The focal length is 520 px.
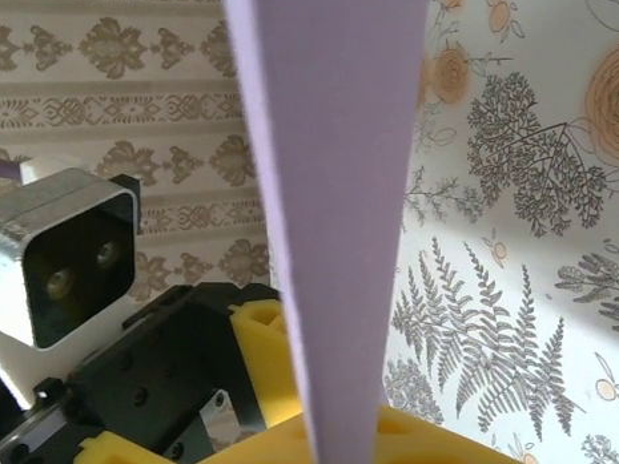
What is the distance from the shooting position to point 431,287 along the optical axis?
299 millimetres

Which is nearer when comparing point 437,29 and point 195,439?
point 195,439

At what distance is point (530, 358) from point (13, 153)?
602 mm

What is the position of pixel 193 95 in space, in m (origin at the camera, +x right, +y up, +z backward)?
(-0.144, 0.171, -0.659)

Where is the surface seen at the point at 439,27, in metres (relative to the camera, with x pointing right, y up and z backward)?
(0.066, 0.104, -0.258)

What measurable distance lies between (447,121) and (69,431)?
21.0cm

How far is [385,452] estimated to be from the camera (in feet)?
0.231

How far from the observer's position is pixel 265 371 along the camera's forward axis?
0.198 m

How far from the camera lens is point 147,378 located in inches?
7.46

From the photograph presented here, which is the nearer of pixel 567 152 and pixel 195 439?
pixel 567 152

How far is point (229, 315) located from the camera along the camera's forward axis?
0.200 meters

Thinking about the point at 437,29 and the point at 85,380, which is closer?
the point at 85,380

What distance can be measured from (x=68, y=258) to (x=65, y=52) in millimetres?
538

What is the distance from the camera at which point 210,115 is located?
671mm

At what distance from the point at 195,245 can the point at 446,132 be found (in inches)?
19.69

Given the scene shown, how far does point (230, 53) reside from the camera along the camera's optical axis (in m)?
0.660

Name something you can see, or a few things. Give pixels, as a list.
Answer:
- sheet (326,177)

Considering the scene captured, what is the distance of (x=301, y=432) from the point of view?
0.257 feet
